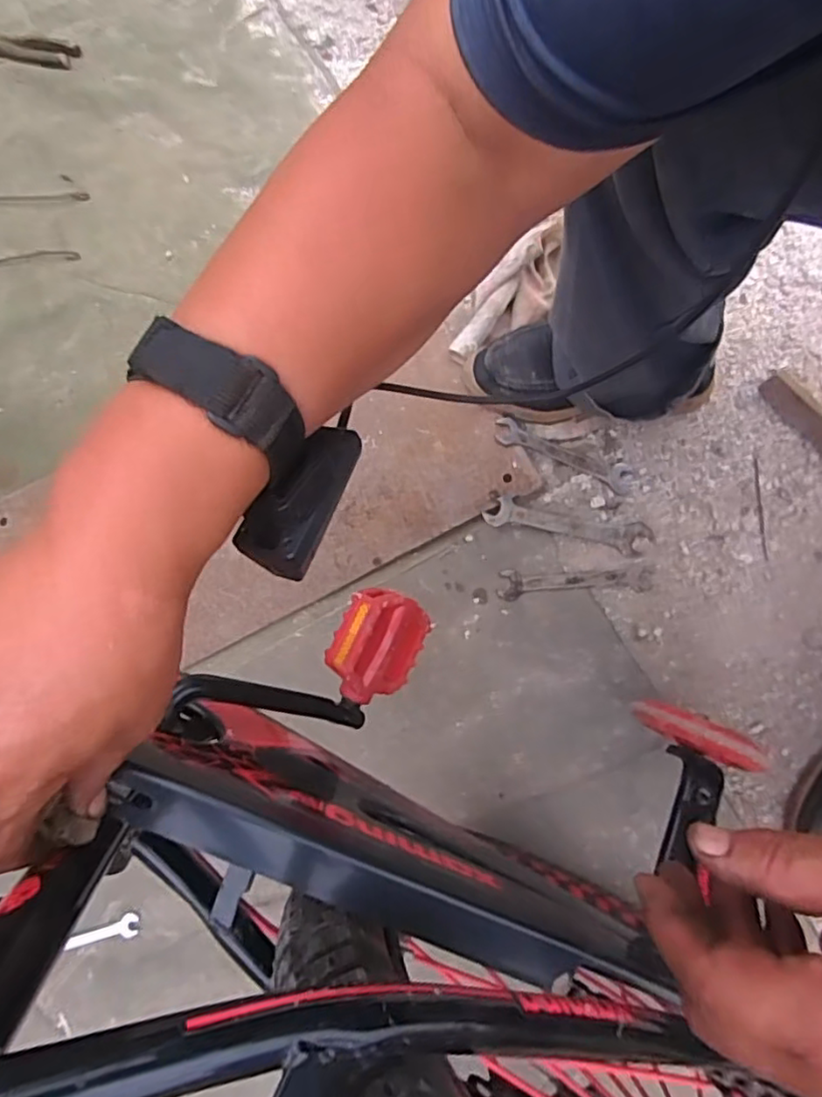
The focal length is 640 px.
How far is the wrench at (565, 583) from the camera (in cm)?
65.5
